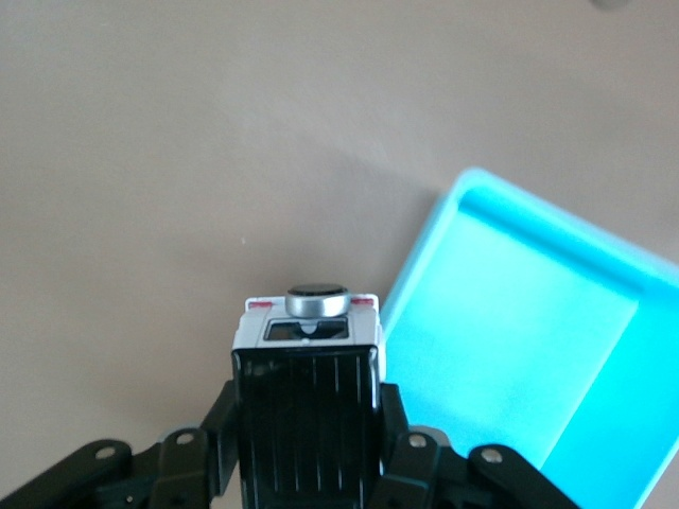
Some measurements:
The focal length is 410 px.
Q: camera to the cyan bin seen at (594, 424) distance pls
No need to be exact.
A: Roughly 38 cm from the viewpoint.
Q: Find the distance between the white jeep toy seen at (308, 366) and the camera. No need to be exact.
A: About 12 cm from the camera.
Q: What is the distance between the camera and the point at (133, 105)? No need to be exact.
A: I'd say 39 cm.
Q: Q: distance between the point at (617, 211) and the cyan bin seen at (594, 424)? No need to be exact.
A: 20 cm
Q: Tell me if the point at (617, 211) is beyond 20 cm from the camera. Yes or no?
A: yes
